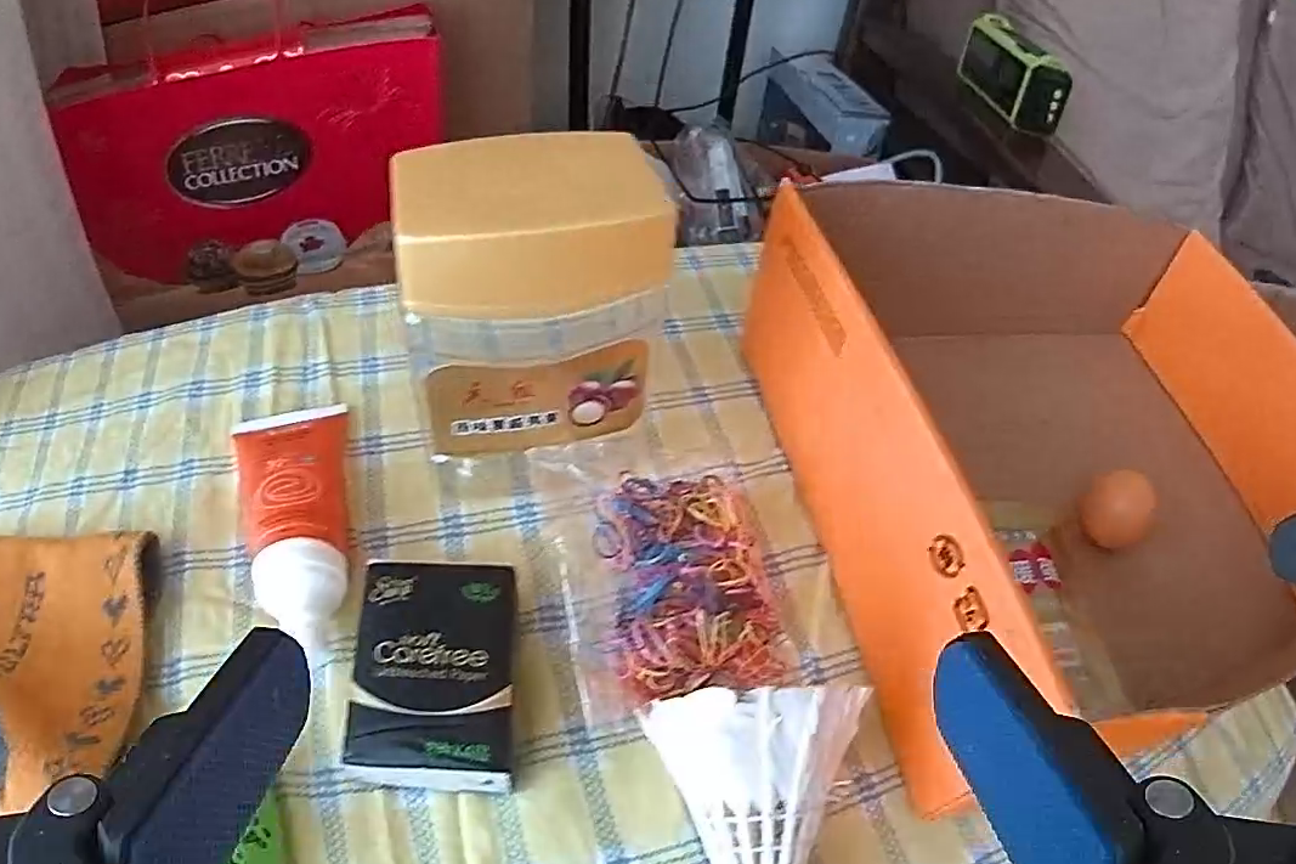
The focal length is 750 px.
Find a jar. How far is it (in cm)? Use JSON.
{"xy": [535, 249], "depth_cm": 21.5}
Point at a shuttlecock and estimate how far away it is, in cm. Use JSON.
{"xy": [750, 760], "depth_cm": 18.9}
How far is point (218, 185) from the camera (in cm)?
50.1
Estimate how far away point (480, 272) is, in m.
0.22
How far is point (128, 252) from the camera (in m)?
0.51
